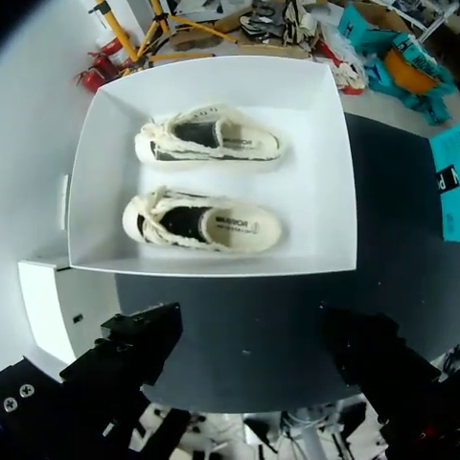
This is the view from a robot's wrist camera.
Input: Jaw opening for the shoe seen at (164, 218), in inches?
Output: 3.0
